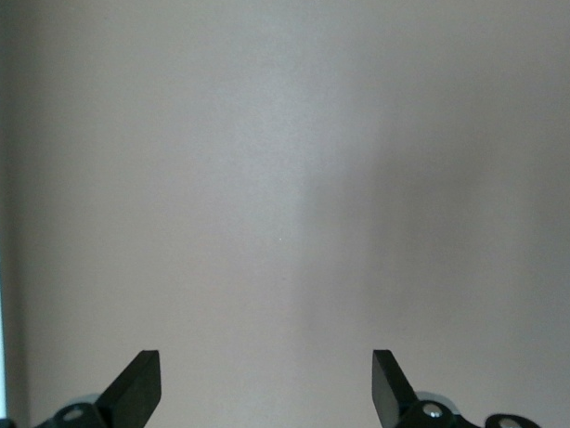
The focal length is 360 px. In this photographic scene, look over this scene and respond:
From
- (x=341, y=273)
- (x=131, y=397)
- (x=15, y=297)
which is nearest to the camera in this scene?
(x=131, y=397)

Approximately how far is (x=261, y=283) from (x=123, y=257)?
0.558ft

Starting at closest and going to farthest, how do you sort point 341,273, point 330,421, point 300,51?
point 300,51 < point 341,273 < point 330,421

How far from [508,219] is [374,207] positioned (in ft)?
0.46

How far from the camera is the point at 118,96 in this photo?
0.41 m

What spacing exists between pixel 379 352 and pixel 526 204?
12.57 inches

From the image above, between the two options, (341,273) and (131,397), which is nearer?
(131,397)

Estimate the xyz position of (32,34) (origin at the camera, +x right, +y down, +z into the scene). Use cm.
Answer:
(-28.3, -20.1, 40.8)

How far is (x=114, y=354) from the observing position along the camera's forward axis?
17.92 inches

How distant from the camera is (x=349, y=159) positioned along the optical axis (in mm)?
386

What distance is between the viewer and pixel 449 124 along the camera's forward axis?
1.208 ft

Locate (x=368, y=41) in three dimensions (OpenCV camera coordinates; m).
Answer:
(0.085, -0.176, 0.367)

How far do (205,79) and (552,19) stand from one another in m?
0.35

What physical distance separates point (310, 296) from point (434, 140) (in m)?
0.22

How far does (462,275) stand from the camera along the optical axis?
1.274ft

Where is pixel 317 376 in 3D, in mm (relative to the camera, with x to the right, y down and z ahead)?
(38, 195, 426)

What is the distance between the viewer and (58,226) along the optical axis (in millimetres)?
439

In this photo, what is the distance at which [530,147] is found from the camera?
362 mm

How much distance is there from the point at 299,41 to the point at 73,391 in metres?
0.52

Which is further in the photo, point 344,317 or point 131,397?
point 344,317

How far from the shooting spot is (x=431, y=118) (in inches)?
14.55

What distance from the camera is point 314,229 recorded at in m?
0.40
